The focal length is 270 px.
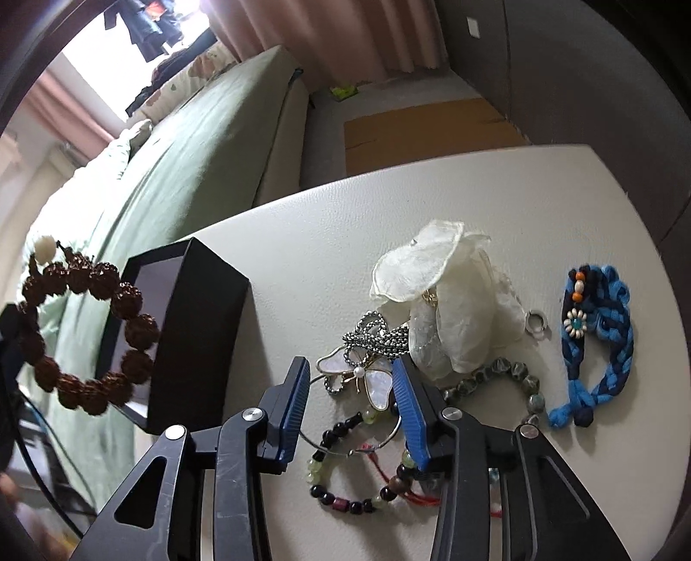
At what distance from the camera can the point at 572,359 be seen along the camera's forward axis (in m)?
0.093

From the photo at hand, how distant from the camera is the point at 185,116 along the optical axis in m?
0.684

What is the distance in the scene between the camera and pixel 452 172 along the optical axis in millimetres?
164

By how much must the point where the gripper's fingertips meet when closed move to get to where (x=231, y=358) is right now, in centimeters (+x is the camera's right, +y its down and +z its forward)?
(-7.4, 0.2, 2.2)

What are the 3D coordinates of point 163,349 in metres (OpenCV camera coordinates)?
(-0.089, 0.025, 0.103)

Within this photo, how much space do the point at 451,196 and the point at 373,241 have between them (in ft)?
0.199

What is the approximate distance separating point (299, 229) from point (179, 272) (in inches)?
3.75

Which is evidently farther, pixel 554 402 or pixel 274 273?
pixel 274 273

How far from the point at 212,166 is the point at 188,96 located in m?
1.439

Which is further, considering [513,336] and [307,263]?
[307,263]

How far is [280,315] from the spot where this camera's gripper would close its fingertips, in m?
0.061

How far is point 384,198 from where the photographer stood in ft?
0.570

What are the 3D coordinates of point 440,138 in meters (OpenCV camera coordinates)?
(0.339, -0.592, 0.824)

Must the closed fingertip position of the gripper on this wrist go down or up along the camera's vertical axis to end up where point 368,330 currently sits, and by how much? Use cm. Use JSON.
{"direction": "up", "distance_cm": 2.0}

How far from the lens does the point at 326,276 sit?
6.42 inches

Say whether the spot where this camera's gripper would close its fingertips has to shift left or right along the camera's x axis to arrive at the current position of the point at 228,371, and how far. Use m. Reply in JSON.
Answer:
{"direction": "left", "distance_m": 0.076}

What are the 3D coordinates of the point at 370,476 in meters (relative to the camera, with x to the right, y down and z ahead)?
(0.010, 0.087, 0.107)

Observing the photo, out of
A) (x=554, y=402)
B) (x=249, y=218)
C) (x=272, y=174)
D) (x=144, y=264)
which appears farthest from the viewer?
(x=272, y=174)

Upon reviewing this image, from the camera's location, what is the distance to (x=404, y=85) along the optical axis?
1.088 m

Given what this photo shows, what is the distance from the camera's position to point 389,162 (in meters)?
0.847

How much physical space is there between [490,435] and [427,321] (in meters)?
0.049

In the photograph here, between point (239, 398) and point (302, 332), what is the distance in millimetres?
60

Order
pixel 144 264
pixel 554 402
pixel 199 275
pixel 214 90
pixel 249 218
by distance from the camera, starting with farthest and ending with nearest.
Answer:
pixel 214 90 → pixel 249 218 → pixel 144 264 → pixel 199 275 → pixel 554 402

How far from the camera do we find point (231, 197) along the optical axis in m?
0.411

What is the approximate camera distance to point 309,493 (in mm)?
111

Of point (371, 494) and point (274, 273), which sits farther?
point (274, 273)

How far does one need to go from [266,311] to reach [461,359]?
0.122 metres
